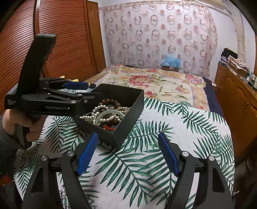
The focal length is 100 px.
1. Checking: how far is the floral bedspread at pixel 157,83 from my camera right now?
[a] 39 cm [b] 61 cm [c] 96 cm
[c]
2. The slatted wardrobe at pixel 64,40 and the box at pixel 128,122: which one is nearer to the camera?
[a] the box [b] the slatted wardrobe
[a]
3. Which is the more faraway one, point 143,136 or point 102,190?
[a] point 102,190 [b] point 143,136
[b]
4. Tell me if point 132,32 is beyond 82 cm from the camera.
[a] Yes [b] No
[a]
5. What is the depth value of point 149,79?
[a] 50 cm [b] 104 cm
[b]
